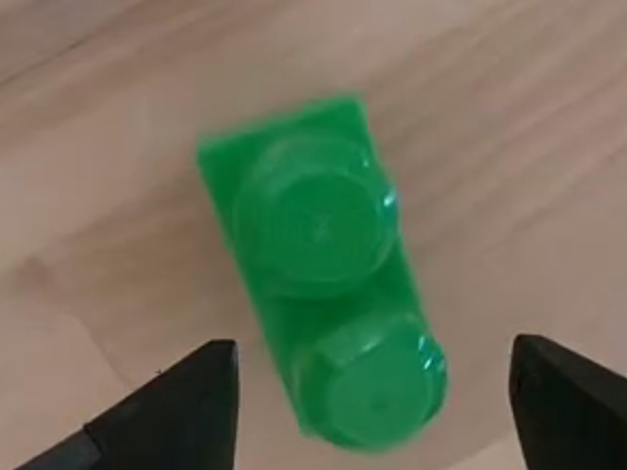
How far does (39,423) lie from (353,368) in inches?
3.10

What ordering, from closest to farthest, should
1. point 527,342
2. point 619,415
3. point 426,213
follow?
point 619,415 → point 527,342 → point 426,213

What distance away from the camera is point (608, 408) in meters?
0.076

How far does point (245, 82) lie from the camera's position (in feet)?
0.466

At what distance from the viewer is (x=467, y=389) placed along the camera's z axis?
0.563ft

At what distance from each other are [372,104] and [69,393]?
9.2 cm

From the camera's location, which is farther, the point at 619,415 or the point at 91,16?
the point at 91,16

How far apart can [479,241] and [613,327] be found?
4.5 centimetres

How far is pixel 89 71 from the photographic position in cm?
13.6

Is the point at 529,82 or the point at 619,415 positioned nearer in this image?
the point at 619,415

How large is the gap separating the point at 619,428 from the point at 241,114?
0.316 ft

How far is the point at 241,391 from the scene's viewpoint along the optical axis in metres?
0.161

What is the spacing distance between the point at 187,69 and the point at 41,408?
0.081 m

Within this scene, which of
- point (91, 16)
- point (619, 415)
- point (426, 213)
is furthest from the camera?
point (426, 213)

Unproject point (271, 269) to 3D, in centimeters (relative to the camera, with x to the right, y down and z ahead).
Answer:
(-0.7, 0.6, 11.6)

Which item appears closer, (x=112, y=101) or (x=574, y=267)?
(x=112, y=101)

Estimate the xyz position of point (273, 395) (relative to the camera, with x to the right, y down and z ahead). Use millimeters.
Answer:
(-9, 38, 162)

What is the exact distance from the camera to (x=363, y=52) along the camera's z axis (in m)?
0.145

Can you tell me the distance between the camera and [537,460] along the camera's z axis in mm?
91

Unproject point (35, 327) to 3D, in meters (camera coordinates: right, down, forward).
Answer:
(-0.060, 0.020, 0.148)

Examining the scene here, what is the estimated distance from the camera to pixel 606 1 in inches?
5.95

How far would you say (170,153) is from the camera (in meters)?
0.143

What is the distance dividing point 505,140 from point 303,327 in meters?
0.066
